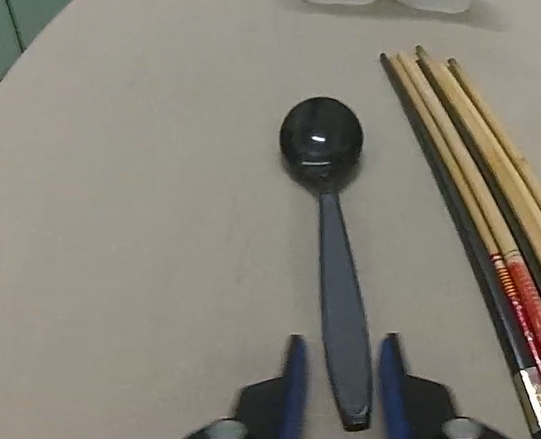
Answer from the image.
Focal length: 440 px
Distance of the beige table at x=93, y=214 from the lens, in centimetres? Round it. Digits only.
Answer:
18
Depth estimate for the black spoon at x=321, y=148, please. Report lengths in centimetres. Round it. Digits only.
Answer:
17
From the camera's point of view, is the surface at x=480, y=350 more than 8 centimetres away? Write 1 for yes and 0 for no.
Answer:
1
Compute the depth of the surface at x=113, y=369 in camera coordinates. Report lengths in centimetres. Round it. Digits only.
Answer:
13
